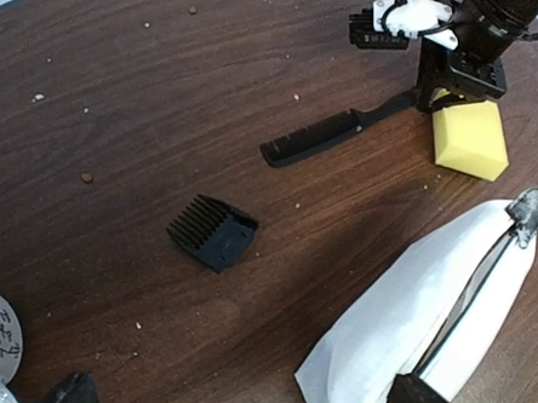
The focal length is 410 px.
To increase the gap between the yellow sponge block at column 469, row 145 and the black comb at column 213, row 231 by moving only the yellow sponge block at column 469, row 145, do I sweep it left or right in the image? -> right
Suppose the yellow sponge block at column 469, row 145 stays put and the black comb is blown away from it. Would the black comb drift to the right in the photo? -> no
